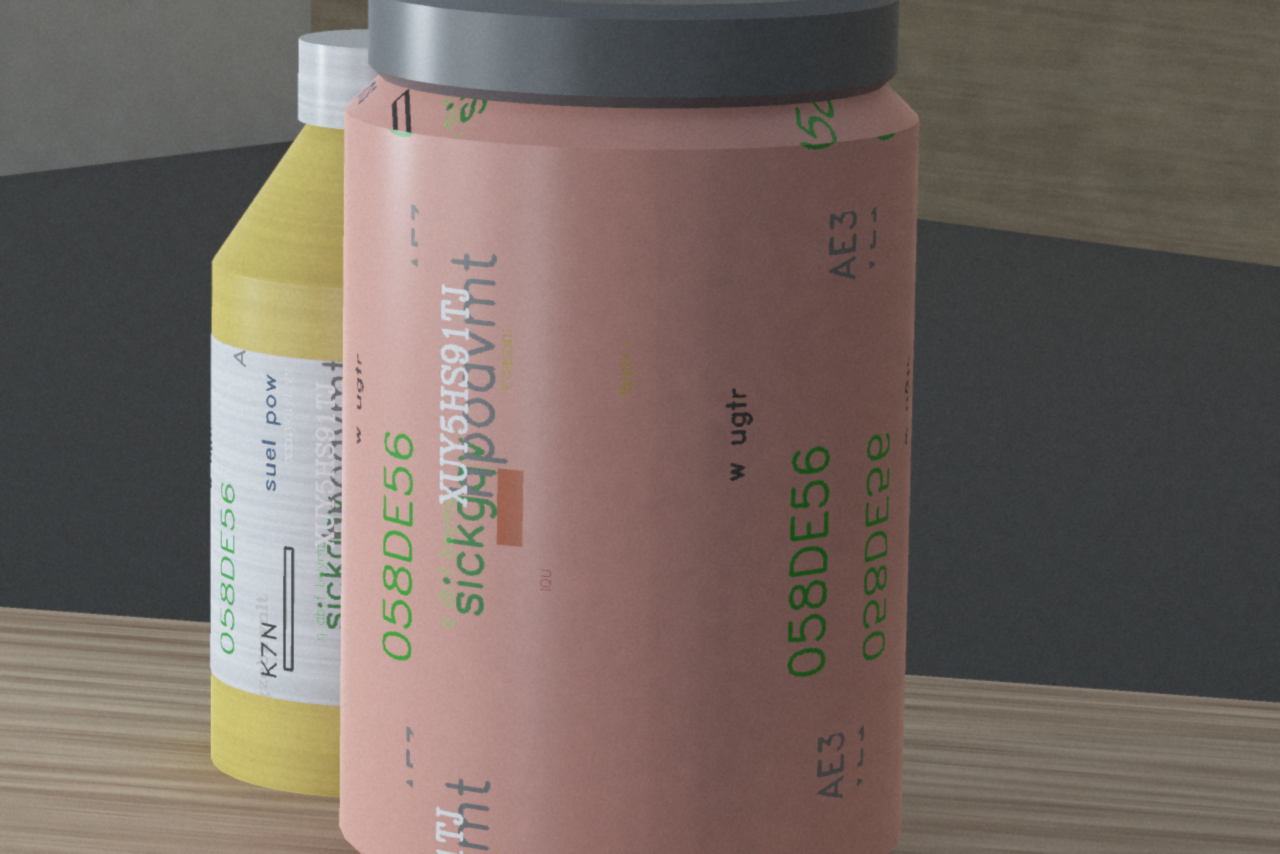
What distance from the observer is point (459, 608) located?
794mm

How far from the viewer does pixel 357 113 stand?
80.5cm

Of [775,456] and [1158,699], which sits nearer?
[775,456]

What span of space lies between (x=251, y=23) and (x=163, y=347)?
1.062 meters

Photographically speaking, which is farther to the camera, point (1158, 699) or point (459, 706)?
point (1158, 699)

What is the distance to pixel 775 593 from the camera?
793mm

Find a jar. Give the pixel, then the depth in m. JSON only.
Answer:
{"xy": [626, 428], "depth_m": 0.782}

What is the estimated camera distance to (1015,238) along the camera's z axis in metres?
4.237

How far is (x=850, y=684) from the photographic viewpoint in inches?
31.71

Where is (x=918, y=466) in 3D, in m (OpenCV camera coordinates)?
(0.167, 0.024, 3.289)

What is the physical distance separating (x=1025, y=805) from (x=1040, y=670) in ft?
6.158

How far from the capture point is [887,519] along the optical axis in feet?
2.655

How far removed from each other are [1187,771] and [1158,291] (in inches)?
122.03

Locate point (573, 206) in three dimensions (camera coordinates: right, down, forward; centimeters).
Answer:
(-0.9, -3.1, 77.7)

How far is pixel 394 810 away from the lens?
0.809 metres

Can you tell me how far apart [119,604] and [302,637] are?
200.7 centimetres

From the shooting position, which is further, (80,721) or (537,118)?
(80,721)

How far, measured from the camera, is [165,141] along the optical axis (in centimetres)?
463.1
